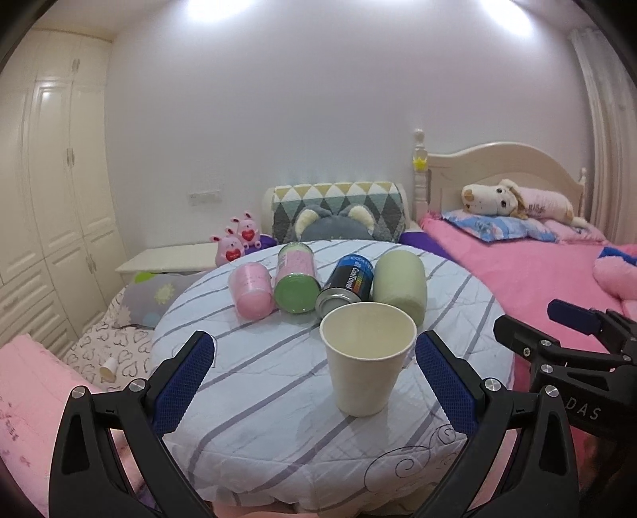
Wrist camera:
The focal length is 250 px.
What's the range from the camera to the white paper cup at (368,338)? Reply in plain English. Depth: 20.1cm.
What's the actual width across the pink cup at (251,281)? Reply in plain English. I'd estimate 5.8cm.
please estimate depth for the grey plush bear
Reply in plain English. It's roughly 108.6cm from the lens.
